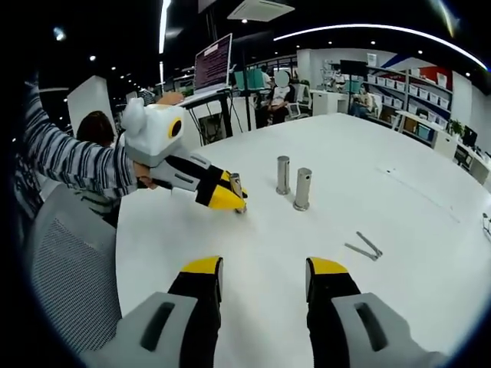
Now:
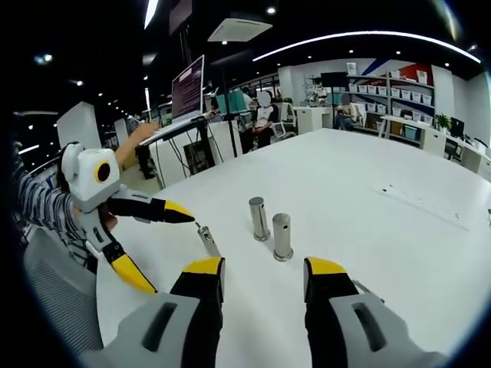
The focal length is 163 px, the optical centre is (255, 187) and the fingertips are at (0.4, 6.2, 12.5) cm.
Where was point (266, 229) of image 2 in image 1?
[287, 185]
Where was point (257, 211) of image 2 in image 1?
[283, 167]
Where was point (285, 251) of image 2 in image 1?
[304, 201]
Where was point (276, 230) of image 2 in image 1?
[299, 180]
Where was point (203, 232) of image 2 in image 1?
[234, 178]
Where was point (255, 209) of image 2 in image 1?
[282, 165]
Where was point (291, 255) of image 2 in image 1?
[307, 207]
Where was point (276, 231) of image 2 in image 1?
[299, 182]
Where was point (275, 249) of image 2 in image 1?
[294, 200]
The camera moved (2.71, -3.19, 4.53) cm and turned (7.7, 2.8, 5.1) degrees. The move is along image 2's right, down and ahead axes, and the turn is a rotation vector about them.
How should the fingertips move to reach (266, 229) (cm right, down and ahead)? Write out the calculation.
Same point in image 1: (287, 185)
Lens distortion: small
With the camera's turn undone = (287, 185) rotated by (-7.7, -2.8, -5.1) degrees = (280, 204)
Shift in y = 204 - 229 = -25 px
Pixels from centre = 204 - 187 = 17 px
Depth = (focal length · move down - pixels from centre · move ahead) / shift = (163 · (-3.19) - 17 · 4.53) / (-25) = (-519.97 - 77.01) / (-25) = -596.98 / (-25) = 23.9 cm
Right of the camera ≈ 1.7 cm
Down from the camera ≈ 6.3 cm
From the fingertips = (right, down, depth) - fingertips = (1.7, 6.3, 23.9) - (0.4, 6.2, 12.5) = (1.3, 0.1, 11.4) cm
Would closing now pinch that exact spot? no
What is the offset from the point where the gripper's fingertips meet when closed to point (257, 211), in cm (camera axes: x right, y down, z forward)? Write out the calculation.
Same point in image 1: (283, 167)
Lens distortion: small
With the camera's turn undone = (283, 167) rotated by (-7.7, -2.8, -5.1) degrees = (274, 187)
Shift in y = 187 - 211 = -24 px
Pixels from centre = 187 - 187 = 0 px
Depth = (focal length · move down - pixels from centre · move ahead) / shift = (163 · (-3.19) - 0 · 4.53) / (-24) = (-519.97 - 0) / (-24) = -519.97 / (-24) = 21.7 cm
Right of the camera = (x - centre x) · depth / focal length = (257 - 255) · 21.7 / 163 = 0.3 cm
Down from the camera = (y - centre y) · depth / focal length = (211 - 187) · 21.7 / 163 = 3.2 cm
From the fingertips = (right, down, depth) - fingertips = (0.3, 3.2, 21.7) - (0.4, 6.2, 12.5) = (-0.1, -3.0, 9.2) cm
Would closing now pinch that exact spot? no
